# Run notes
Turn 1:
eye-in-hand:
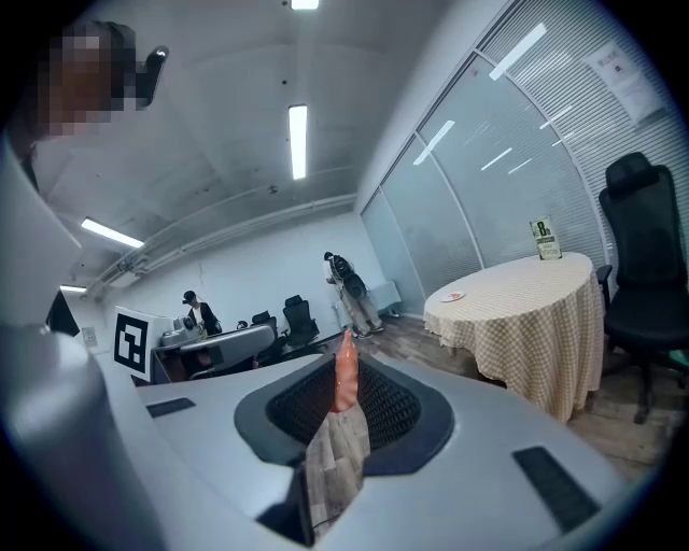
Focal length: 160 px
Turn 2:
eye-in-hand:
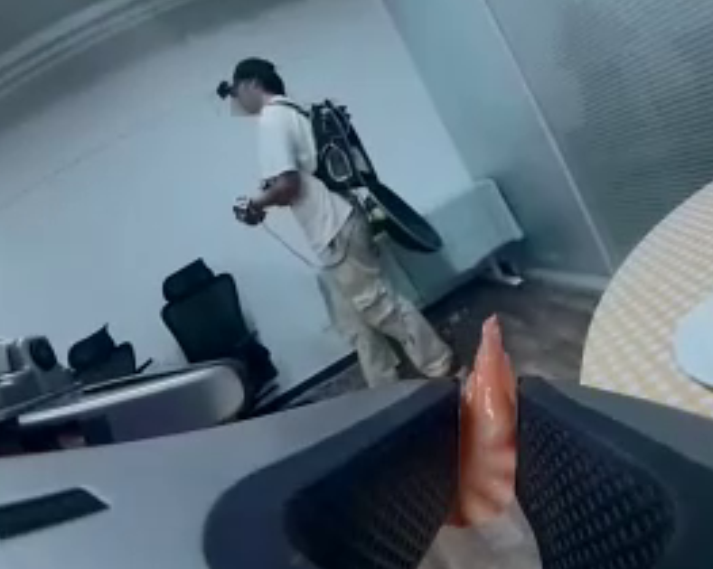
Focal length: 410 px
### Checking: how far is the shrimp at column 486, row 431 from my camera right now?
11 centimetres

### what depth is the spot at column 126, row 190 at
274 centimetres

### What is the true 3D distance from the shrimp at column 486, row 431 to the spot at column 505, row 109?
208 centimetres

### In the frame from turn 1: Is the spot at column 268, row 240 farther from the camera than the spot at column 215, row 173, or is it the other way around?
The spot at column 268, row 240

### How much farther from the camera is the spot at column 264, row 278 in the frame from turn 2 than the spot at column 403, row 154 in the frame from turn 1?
107 centimetres

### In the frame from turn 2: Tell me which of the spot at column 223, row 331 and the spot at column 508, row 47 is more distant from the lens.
The spot at column 223, row 331

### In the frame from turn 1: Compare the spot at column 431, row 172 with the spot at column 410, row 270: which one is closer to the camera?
The spot at column 431, row 172

